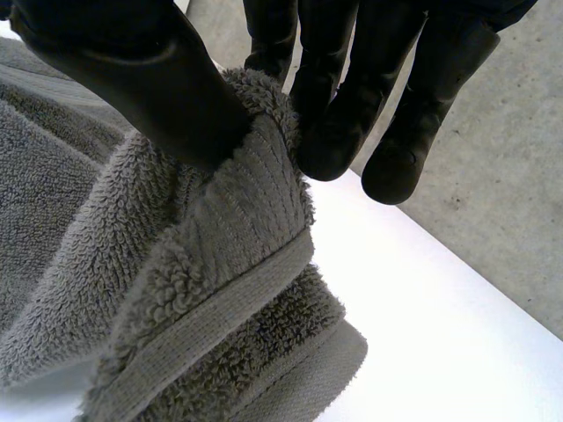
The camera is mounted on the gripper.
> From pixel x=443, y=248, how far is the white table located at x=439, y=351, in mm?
282 millimetres
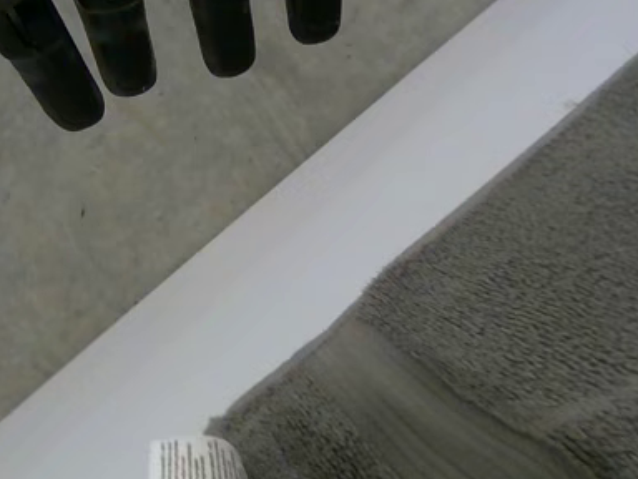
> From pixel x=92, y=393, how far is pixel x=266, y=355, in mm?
203 millimetres
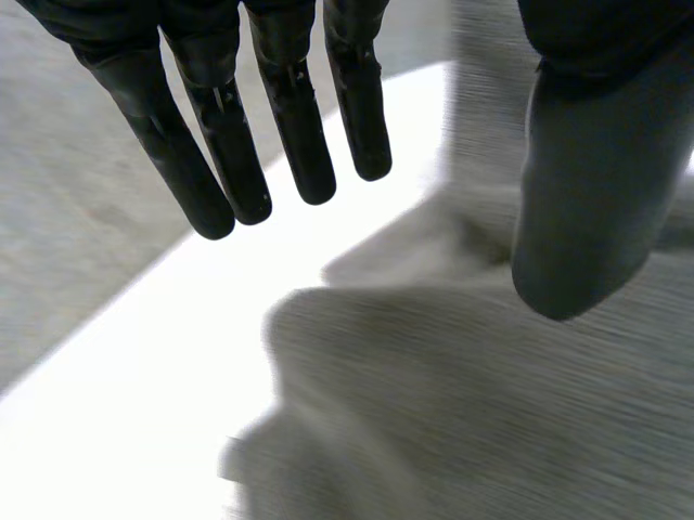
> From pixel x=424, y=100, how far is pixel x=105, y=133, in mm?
499 millimetres
